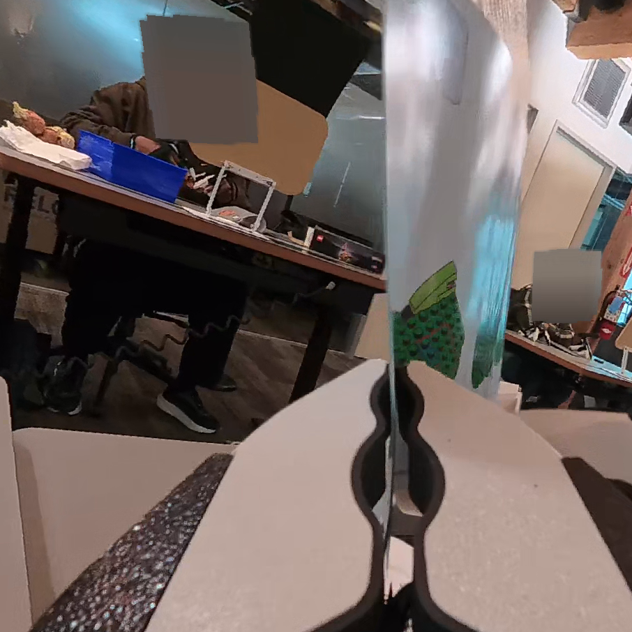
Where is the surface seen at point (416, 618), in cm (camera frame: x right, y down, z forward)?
(1.4, 4.0, 6.7)

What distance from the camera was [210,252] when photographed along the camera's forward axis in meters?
1.681

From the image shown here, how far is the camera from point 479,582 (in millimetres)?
66

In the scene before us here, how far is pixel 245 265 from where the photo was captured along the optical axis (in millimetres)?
1713

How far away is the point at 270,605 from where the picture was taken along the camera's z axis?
67 mm

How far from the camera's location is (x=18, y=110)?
177.2 centimetres

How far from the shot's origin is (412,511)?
0.436ft

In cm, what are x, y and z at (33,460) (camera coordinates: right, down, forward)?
(-19.8, 11.1, 42.9)

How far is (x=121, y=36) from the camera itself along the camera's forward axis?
3.554 metres

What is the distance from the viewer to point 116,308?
2.030 m

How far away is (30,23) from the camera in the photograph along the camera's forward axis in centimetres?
338.5
